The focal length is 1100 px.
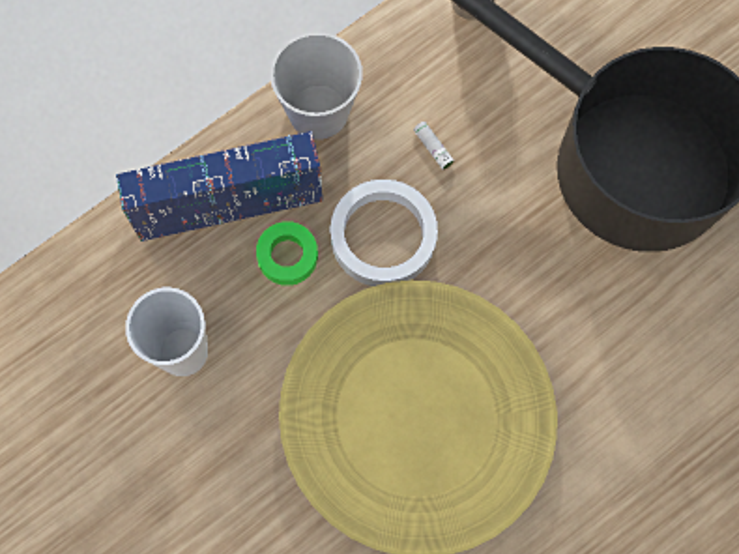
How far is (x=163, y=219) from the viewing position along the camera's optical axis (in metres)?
1.018

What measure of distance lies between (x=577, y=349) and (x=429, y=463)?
17.5cm

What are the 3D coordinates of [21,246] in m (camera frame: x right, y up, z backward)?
(-0.599, 0.053, -1.852)

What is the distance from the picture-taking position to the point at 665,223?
0.979 meters

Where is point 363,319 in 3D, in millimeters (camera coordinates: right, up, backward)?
(-6, -39, -1030)

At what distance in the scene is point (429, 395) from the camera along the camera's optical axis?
3.351 ft

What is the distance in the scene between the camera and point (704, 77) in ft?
3.426

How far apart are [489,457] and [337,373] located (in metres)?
0.156

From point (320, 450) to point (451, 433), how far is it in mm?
120

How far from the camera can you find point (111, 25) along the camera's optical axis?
196.9 centimetres

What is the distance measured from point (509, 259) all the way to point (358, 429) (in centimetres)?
21.9

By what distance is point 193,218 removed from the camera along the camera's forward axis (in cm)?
103.3

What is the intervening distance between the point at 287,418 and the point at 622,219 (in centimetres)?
35.0

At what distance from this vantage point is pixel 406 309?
1034 mm

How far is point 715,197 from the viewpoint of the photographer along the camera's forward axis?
1.079m

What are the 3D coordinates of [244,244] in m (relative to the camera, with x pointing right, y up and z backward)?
(-0.122, 0.032, -1.062)

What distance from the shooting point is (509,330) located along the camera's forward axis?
1.024 meters
